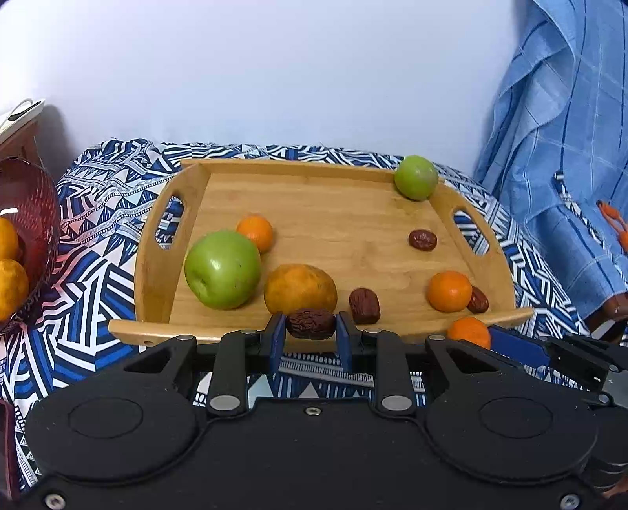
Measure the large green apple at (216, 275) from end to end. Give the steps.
True size ≈ 5.7 cm
Edges: (196, 296), (251, 241)
Size in pixels = sqrt((251 - 196)^2 + (296 - 241)^2) = 78 px
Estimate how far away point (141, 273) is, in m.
0.202
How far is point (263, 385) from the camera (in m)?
0.190
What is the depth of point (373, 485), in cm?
3.7
